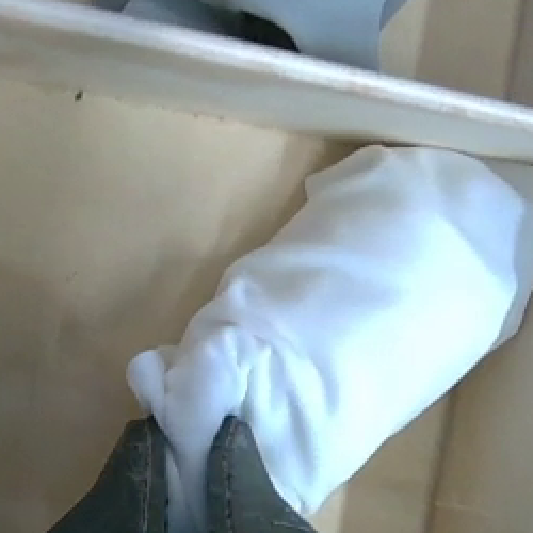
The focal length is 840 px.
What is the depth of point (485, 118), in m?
0.125
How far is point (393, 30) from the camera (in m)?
0.163
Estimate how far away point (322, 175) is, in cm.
15.9
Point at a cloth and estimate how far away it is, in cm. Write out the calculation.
Pixel: (344, 325)
Edge pixels: (241, 259), (400, 429)
Apparent span = sqrt((400 - 241)**2 + (429 - 259)**2) = 233 px
Physical span ~ 4.2 cm
Distance = focal length * physical span / apparent span = 840 * 4.2 / 233 = 15.1 cm
